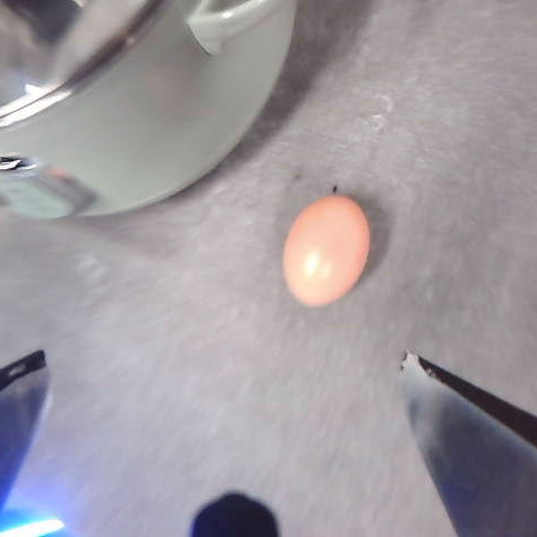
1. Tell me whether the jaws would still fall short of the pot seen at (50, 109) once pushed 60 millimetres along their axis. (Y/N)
Y
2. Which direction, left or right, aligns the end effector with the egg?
Right.
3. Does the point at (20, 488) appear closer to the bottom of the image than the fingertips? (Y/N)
Y.
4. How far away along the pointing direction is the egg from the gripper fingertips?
Roughly 129 millimetres ahead of the tips.
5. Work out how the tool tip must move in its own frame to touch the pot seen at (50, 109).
It's 72 millimetres to the left, 58 millimetres up and 101 millimetres forward.
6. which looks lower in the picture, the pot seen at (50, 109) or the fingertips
The fingertips are lower in the picture.
